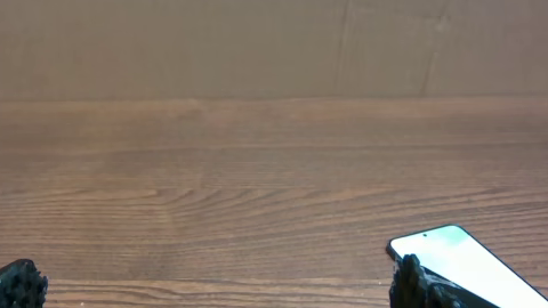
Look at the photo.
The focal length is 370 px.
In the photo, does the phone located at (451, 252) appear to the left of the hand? Nope.
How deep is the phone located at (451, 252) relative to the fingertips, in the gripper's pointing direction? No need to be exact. 17 centimetres.
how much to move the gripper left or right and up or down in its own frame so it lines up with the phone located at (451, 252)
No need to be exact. 19 centimetres to the right / 14 centimetres down.
